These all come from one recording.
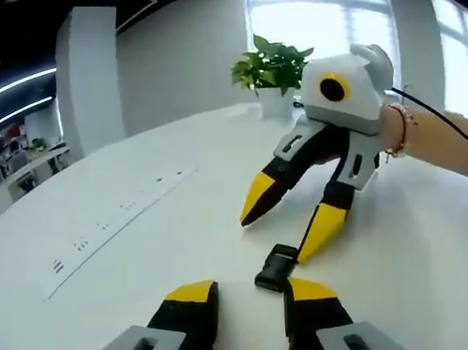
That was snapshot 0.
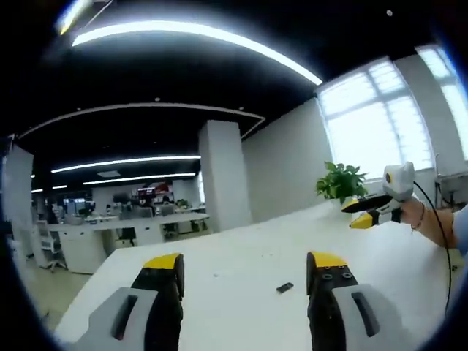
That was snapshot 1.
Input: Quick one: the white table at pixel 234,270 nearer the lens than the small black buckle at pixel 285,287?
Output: nope
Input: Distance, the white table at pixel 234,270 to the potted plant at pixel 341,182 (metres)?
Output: 0.751 m
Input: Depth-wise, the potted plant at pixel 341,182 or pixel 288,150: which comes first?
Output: the potted plant at pixel 341,182
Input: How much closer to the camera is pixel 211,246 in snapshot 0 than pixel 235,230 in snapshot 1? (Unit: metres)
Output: 0.895 m
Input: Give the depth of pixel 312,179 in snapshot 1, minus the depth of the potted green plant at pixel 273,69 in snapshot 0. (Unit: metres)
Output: 1.516 m
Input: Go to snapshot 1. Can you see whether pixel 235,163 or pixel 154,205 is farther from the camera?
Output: pixel 154,205
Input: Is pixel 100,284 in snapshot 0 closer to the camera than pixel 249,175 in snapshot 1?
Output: yep
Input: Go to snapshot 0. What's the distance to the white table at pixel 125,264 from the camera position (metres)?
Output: 0.146 m
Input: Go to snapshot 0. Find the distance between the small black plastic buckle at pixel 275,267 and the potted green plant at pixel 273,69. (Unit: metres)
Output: 0.701 m
